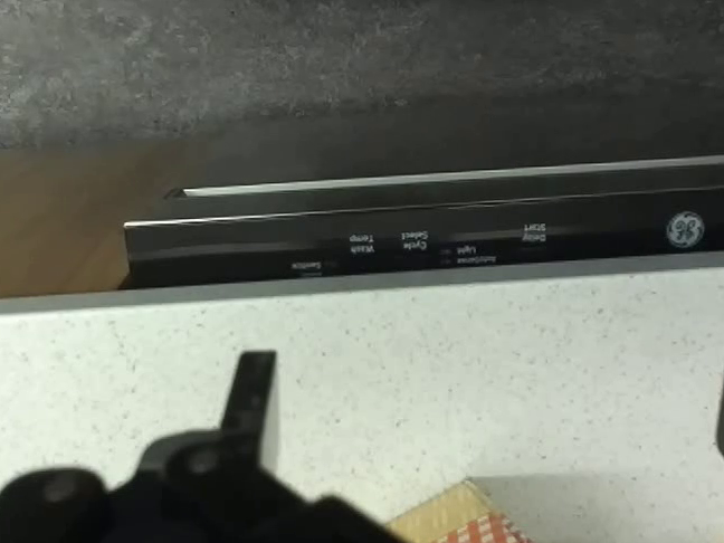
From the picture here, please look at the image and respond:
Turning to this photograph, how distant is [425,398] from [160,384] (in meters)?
0.135

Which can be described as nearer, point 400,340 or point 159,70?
point 400,340

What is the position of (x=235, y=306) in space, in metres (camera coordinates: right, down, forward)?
(-0.063, 0.017, 0.402)

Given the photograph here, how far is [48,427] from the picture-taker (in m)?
0.419

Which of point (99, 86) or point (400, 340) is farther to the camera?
point (99, 86)

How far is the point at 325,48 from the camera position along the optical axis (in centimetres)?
115.1

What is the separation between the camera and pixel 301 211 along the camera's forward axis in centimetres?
46.6

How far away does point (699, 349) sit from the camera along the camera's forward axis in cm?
41.3

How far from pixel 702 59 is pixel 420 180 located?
33.25 inches

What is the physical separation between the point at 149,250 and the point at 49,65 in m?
0.811

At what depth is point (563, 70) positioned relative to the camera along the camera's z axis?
116.9cm

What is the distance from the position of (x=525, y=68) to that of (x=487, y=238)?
77.5cm

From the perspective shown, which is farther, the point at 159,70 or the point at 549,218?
the point at 159,70

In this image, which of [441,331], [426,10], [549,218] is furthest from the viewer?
[426,10]

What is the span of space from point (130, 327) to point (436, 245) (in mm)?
171

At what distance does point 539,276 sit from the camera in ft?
1.337

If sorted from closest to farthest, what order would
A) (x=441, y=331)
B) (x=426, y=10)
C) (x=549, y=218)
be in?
(x=441, y=331) < (x=549, y=218) < (x=426, y=10)

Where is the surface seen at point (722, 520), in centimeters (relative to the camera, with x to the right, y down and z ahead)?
(19.2, 13.3, 44.3)

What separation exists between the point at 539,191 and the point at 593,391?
0.382 feet

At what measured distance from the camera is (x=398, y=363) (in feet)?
1.353

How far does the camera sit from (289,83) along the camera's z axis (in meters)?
1.164

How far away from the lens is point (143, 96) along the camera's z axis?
45.92 inches

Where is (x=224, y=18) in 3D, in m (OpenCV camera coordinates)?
(-0.192, -0.352, 1.136)
